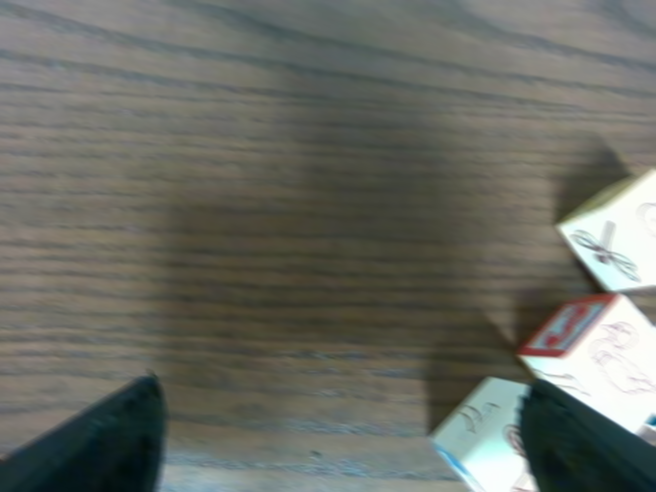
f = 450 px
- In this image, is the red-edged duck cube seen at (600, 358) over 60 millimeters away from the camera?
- Yes.
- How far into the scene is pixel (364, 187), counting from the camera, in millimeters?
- 167 millimeters.
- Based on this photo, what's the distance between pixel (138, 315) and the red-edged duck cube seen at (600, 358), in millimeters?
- 148 millimeters.
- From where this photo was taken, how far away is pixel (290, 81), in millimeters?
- 173 millimeters.
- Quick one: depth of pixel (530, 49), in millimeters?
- 186 millimeters.
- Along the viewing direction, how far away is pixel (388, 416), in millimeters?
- 150 millimeters.
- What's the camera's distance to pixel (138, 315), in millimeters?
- 151 millimeters.
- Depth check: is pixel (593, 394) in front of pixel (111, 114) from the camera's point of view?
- Yes.
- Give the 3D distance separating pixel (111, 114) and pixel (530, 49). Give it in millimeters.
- 171 millimeters.
